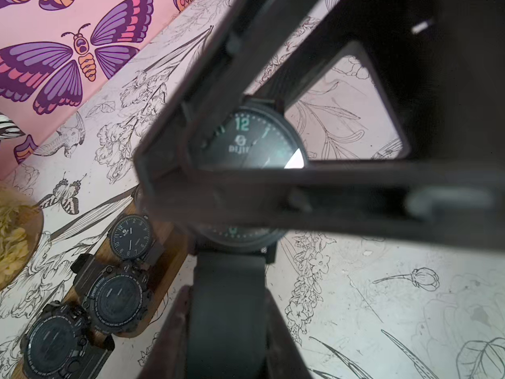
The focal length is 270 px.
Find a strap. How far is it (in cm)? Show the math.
Position in the image: (226, 327)
Edges: (189, 322), (265, 327)
Size in pixels = √((265 - 189)² + (327 - 322)²) = 76 px
Real size ≈ 2.0 cm
Depth = focal length × real size / size in pixels = 270 × 2.0 / 76 = 7.1 cm
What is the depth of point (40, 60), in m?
0.514
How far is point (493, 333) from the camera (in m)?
0.223
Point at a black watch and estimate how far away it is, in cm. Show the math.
Position in the image: (63, 361)
Edges: (31, 326), (96, 375)
Size in pixels = √((96 - 31)² + (375 - 326)²) = 81 px
Real size ≈ 6.5 cm
Depth = focal length × real size / size in pixels = 270 × 6.5 / 81 = 21.7 cm
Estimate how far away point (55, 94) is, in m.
0.553
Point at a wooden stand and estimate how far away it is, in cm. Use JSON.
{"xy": [165, 270], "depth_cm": 30.3}
